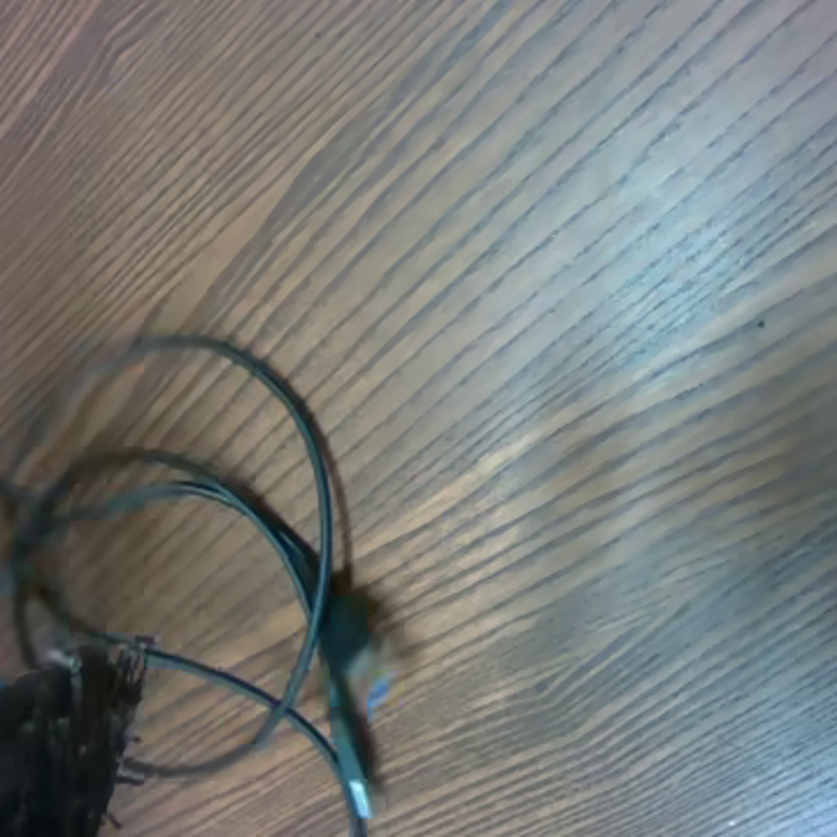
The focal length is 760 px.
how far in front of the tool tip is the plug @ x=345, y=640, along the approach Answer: 144 millimeters
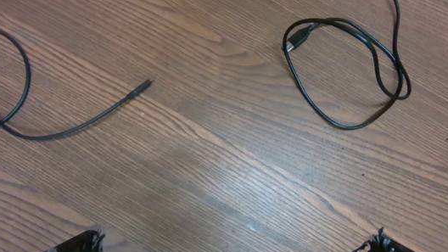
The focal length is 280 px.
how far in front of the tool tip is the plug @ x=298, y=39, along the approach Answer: 345 millimeters
